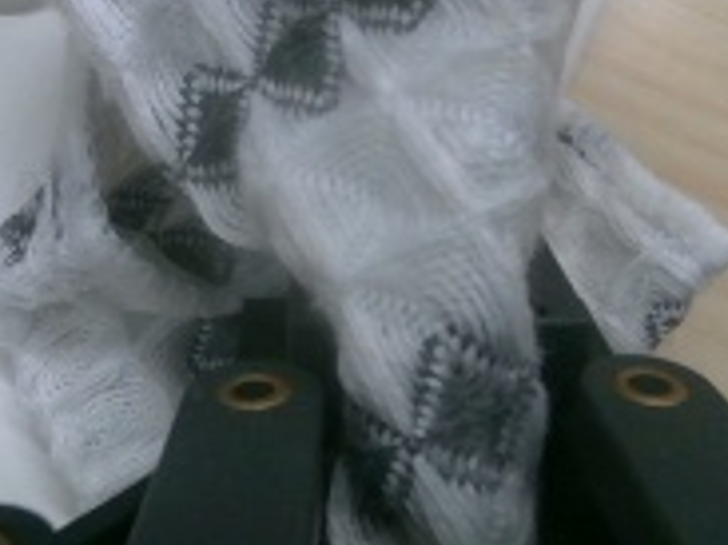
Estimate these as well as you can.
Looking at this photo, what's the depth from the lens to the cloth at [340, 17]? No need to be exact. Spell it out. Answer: Seven centimetres.
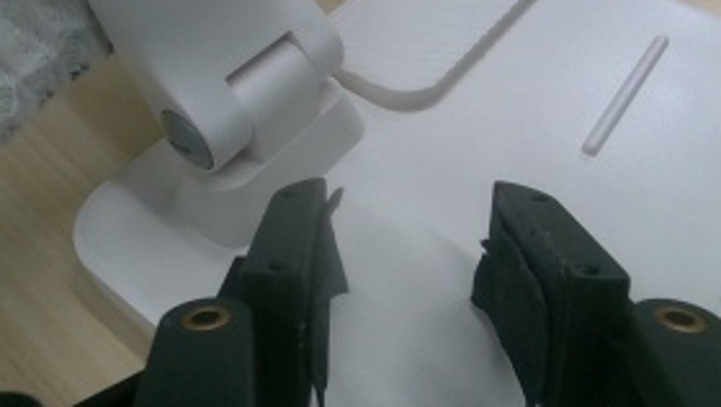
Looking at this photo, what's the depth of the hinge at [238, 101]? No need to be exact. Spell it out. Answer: Ten centimetres.
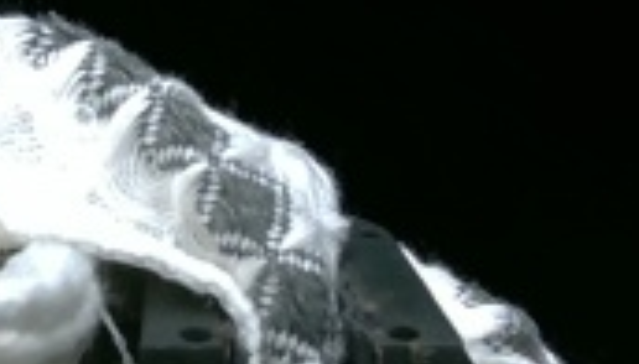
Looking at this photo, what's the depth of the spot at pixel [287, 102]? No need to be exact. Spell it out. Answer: One hundred twenty-three centimetres.
